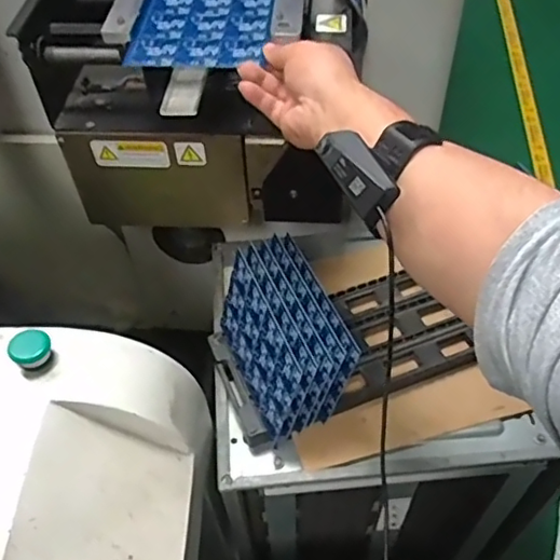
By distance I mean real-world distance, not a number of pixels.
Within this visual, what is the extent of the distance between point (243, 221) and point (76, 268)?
1.656 ft

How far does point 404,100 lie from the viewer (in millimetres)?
937

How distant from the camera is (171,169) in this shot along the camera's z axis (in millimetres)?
845

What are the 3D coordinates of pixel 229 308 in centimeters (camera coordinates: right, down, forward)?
(-6.5, 3.7, 77.6)

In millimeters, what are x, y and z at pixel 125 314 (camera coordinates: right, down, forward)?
(-343, 79, 1351)

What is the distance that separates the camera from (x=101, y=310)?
134.2 centimetres

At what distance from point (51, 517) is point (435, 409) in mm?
453

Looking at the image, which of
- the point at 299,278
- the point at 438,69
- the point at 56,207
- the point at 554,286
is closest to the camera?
the point at 554,286

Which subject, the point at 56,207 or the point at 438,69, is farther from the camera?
the point at 56,207

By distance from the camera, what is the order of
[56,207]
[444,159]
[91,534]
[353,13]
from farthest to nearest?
1. [56,207]
2. [353,13]
3. [91,534]
4. [444,159]

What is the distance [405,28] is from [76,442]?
0.675 m

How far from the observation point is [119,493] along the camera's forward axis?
55.3cm

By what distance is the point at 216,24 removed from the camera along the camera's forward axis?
0.656m

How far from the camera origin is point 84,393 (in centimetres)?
56.3

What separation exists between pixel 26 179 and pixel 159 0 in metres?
0.539

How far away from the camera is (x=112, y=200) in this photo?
35.24 inches

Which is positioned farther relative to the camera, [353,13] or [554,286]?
[353,13]

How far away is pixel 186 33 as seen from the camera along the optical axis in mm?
641

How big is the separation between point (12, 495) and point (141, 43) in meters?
0.442

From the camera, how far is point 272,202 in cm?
83.8

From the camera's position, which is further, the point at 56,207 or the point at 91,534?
the point at 56,207

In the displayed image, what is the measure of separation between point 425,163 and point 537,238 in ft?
0.328

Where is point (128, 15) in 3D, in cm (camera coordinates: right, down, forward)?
(-15.5, -26.8, 65.3)
